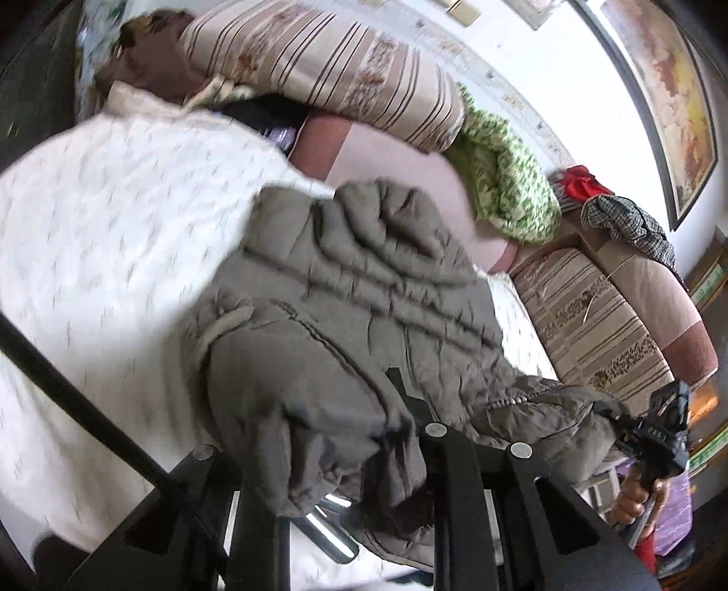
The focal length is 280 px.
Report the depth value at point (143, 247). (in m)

around 0.264 m

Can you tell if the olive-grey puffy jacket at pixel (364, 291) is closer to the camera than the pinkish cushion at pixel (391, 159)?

yes

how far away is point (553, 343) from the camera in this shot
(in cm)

around 74.5 cm

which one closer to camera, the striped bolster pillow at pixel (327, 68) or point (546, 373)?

the striped bolster pillow at pixel (327, 68)

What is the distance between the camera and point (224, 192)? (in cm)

around 40.7 cm

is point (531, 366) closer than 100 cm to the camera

yes

